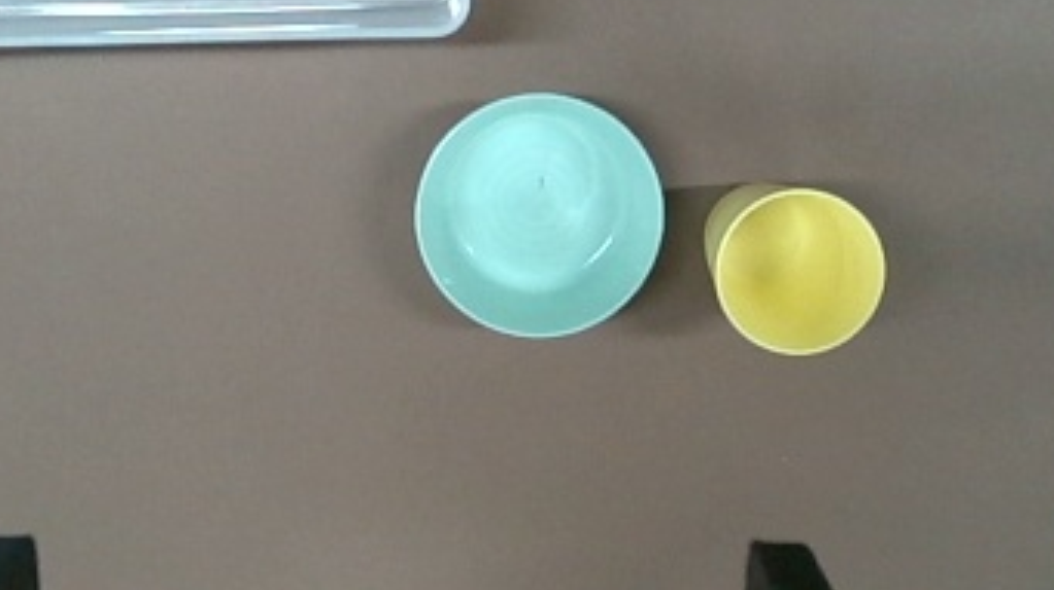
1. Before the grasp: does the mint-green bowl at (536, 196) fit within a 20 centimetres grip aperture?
yep
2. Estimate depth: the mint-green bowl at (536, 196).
roughly 62.1 centimetres
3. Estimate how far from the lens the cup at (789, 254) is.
roughly 57.9 centimetres
